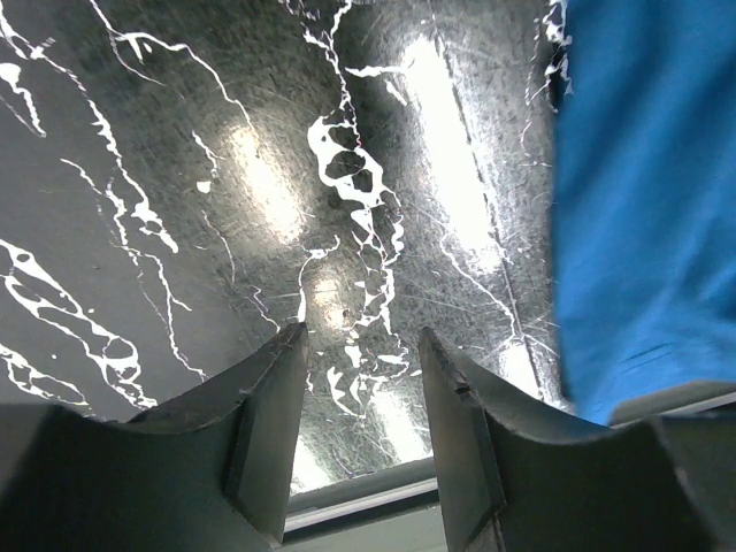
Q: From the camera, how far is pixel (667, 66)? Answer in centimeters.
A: 17.1 centimetres
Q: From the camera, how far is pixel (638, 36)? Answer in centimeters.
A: 16.8 centimetres
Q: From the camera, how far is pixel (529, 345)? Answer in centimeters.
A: 23.5 centimetres
